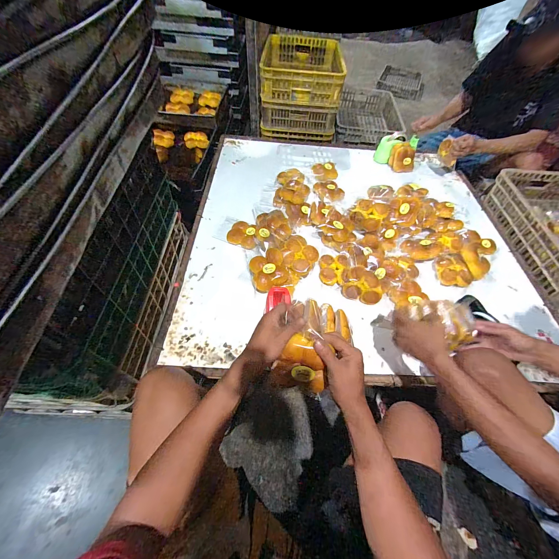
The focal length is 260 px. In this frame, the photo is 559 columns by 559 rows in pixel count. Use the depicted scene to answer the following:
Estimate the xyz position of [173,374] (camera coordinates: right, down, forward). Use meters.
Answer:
(-0.187, 0.168, 0.449)

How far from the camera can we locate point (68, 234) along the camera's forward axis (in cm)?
32.2

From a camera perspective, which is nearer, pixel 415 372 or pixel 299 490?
pixel 415 372

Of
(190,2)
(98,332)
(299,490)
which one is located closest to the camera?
(98,332)

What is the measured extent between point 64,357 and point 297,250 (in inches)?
24.36

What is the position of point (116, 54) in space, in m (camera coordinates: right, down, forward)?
(-0.268, -0.368, 0.419)

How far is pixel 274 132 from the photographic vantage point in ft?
4.736

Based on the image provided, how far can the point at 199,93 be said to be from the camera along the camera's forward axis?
1.447 meters

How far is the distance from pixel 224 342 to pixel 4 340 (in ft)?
1.654

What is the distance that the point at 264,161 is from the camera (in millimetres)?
1266

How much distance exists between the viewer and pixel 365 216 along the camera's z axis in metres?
0.926

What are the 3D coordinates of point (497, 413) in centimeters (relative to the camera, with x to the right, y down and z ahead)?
(38.1, 23.4, 44.6)

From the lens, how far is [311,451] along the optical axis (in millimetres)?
831

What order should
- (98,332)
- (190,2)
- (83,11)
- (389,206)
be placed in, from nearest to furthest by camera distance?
1. (83,11)
2. (98,332)
3. (389,206)
4. (190,2)

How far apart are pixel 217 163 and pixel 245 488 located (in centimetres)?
121.9

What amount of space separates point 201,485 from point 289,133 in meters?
1.570

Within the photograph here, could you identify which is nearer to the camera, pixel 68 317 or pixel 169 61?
pixel 68 317

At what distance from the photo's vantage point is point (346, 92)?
1.992 meters

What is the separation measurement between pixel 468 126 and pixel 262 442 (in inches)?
71.29

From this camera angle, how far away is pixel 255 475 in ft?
2.629

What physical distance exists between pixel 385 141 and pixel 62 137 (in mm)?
1343

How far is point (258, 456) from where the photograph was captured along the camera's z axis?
0.829 metres

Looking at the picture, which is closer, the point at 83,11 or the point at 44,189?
the point at 44,189
